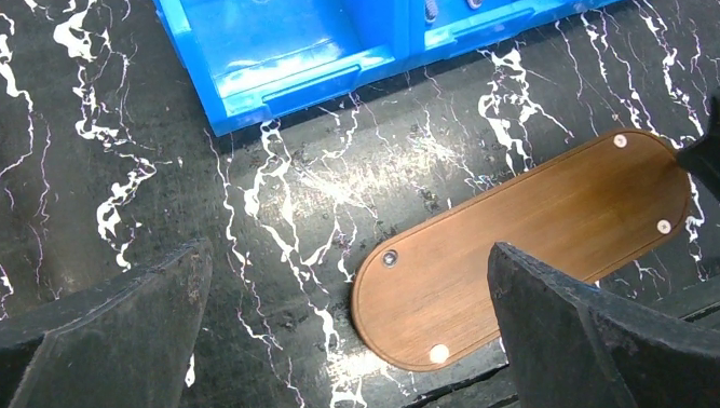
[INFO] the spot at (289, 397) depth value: 34.3 cm
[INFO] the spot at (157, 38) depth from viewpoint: 37.3 cm
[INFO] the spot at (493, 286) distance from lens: 14.6 cm
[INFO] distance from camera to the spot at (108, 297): 9.4 cm
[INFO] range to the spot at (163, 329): 11.2 cm
